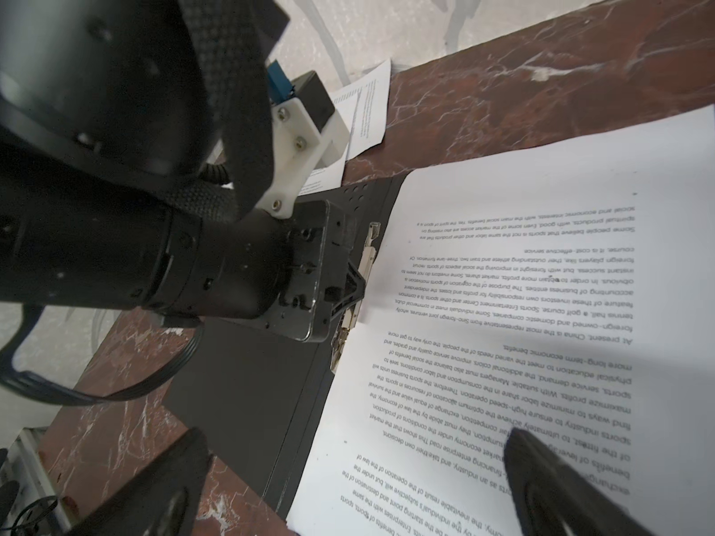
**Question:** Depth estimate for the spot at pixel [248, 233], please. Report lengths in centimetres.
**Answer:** It's about 13.8 centimetres away.

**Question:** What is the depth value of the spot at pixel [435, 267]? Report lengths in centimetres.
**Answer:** The camera is 27.7 centimetres from the spot at pixel [435, 267].

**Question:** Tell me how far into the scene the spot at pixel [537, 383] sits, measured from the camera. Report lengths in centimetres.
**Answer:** 20.1 centimetres from the camera.

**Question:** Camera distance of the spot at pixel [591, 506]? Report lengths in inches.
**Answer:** I'd say 2.5 inches.

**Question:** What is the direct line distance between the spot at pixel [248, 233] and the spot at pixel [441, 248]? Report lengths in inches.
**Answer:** 7.7 inches or so.

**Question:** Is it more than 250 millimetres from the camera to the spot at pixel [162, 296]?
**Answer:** no

